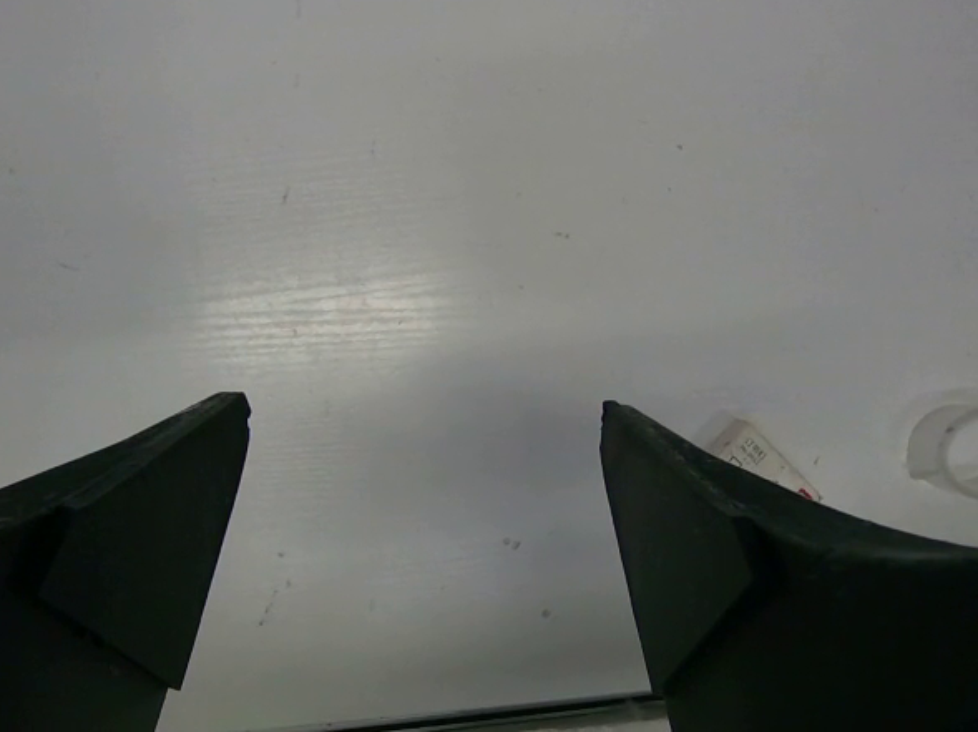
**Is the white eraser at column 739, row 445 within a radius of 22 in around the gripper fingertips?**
Yes

